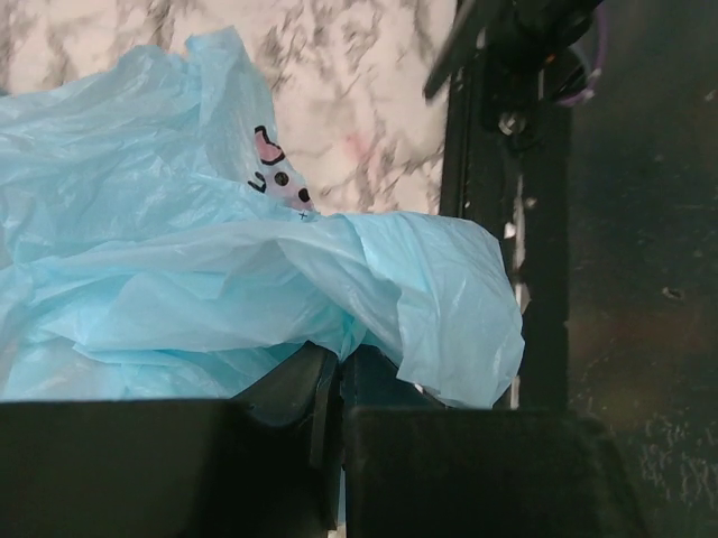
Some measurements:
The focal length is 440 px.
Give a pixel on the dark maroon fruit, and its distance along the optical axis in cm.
The camera can't see the dark maroon fruit from here.
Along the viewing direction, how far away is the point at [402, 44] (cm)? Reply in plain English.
Around 51.3 cm.
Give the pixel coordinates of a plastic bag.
[224, 269]
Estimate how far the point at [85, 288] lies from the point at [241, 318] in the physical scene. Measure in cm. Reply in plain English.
Roughly 5.4 cm in a straight line.
